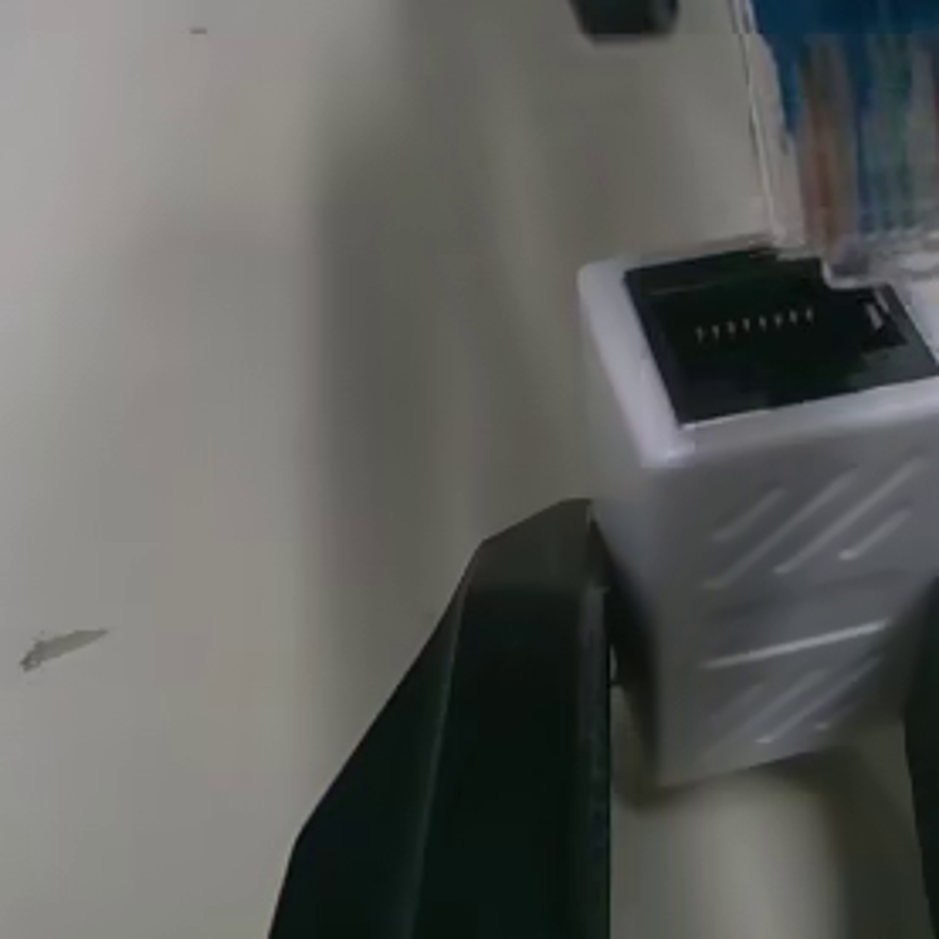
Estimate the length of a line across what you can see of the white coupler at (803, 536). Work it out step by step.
Actual size ≈ 3.4 cm
Edges: (756, 237), (834, 729)
Size in the image = √((834 − 756)² + (729 − 237)²) = 498 px
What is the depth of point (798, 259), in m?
0.084
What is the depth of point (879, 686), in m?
0.090
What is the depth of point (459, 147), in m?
0.162
